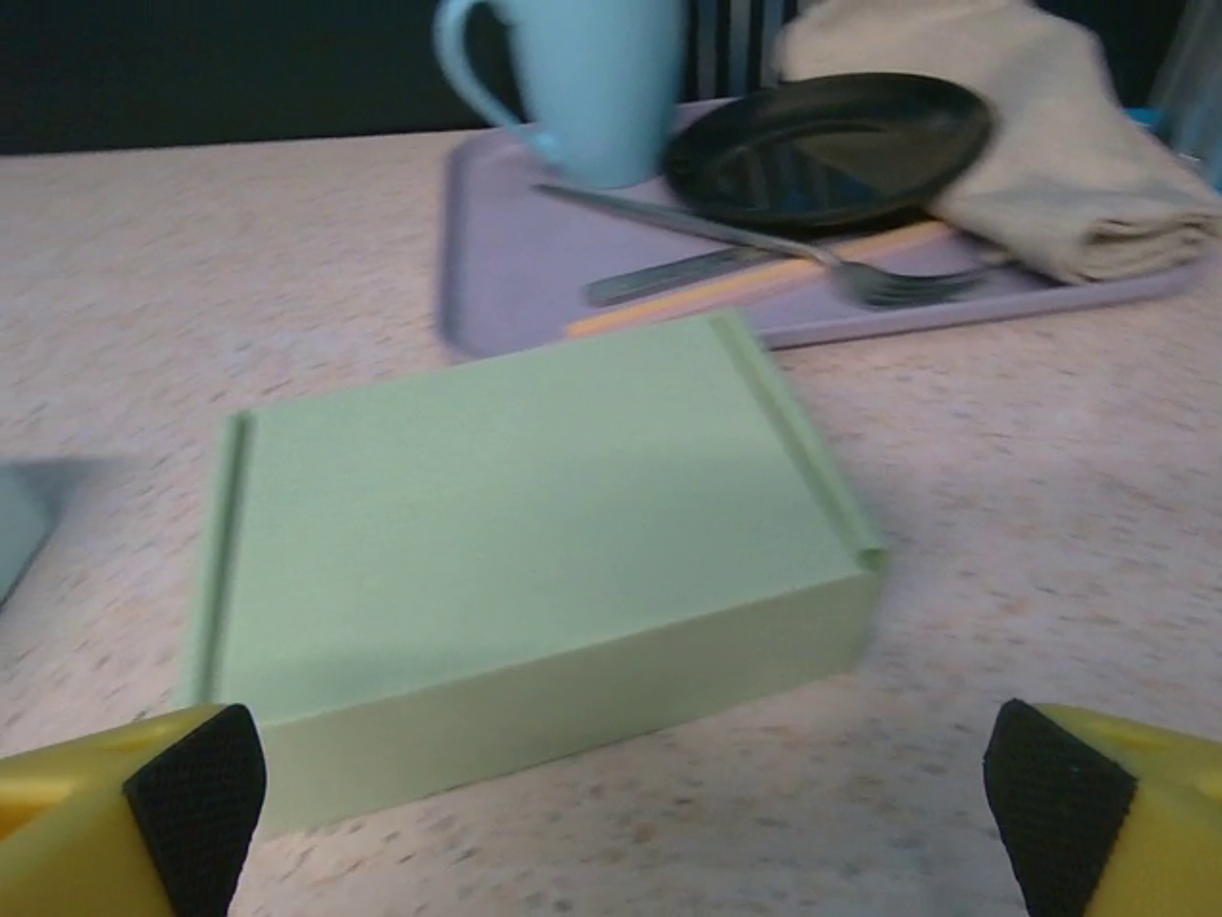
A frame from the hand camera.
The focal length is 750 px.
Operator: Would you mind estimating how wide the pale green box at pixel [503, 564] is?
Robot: 149mm
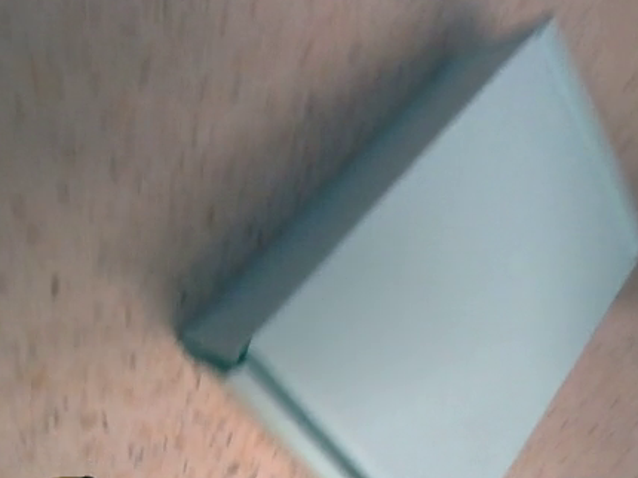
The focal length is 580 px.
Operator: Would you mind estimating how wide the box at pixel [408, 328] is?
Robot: 105mm
